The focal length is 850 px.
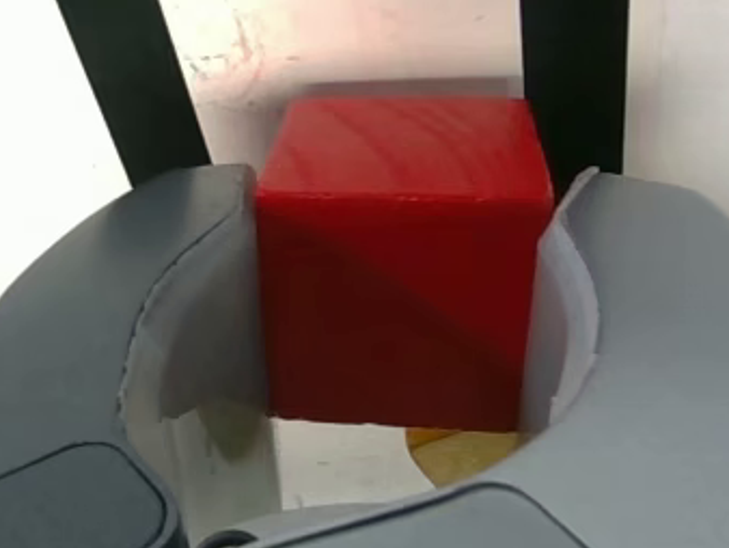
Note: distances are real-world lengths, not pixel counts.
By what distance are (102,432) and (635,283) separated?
54 mm

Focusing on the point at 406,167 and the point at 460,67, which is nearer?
the point at 406,167

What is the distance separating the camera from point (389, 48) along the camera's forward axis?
15.1 cm

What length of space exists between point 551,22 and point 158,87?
0.071 m

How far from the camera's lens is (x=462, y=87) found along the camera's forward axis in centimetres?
15.7

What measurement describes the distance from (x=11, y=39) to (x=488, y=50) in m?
0.086

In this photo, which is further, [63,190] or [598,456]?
[63,190]

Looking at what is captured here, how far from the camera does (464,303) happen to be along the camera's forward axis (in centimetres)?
11.9

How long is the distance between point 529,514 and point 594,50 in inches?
4.34

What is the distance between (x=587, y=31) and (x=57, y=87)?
0.097 m

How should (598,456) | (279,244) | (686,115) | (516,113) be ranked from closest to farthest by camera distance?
(598,456)
(279,244)
(516,113)
(686,115)

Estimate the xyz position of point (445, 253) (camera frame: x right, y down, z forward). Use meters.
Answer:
(0.011, -0.003, 0.116)

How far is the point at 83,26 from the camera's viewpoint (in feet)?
0.477

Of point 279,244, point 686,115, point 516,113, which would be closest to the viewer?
point 279,244

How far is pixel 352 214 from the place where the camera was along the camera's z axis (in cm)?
11.4

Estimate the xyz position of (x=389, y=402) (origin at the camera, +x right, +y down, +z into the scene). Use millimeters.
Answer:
(3, 19, 128)

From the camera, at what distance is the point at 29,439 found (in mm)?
75

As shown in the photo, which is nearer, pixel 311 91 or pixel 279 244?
pixel 279 244

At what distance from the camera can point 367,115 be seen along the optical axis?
0.451ft

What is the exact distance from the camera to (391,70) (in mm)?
154

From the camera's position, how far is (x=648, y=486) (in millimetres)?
66

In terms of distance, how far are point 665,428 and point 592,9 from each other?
0.320 feet

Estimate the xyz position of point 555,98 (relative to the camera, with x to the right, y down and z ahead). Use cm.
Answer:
(3.5, -3.3, 16.0)
